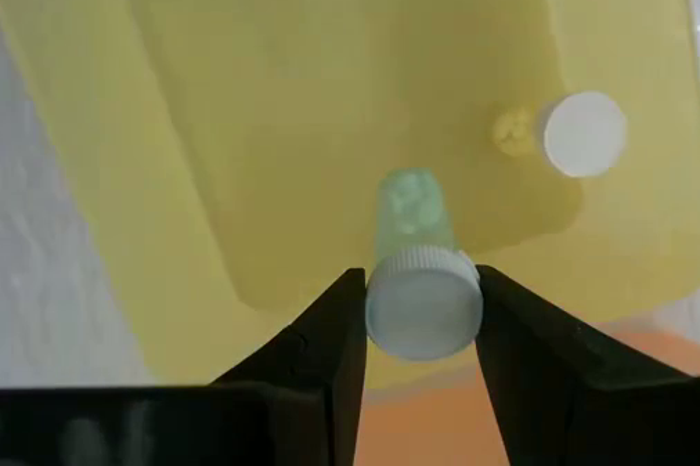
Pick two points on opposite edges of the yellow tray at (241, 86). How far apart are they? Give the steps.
Real size ≈ 28.6 cm
Edges: (68, 178), (698, 92)
Size in pixels = √((698 - 68)² + (178 - 92)²) = 636 px
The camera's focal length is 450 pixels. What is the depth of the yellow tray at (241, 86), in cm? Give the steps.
Depth = focal length · real size / size in pixels = 450 · 28.6 / 636 = 20.2 cm
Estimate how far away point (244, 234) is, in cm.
20.3
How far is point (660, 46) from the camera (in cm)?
19.9
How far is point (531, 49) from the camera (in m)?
0.195
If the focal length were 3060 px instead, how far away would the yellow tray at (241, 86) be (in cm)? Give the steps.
Depth = focal length · real size / size in pixels = 3060 · 28.6 / 636 = 137.6 cm
